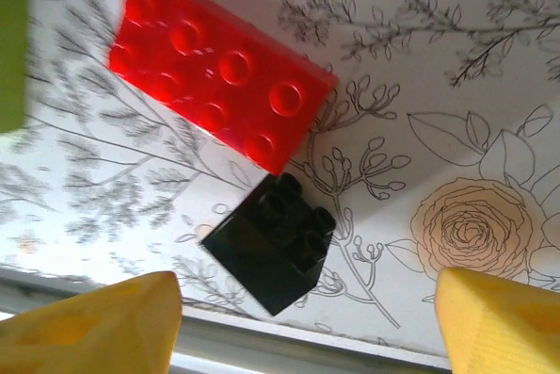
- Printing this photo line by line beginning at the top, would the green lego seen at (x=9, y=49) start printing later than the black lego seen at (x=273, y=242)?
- no
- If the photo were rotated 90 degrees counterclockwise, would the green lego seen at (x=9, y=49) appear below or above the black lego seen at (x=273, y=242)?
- below
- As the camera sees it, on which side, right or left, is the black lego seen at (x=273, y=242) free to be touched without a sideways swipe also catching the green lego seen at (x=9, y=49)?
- right
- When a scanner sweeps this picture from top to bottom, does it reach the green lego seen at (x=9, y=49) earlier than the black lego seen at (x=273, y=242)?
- yes
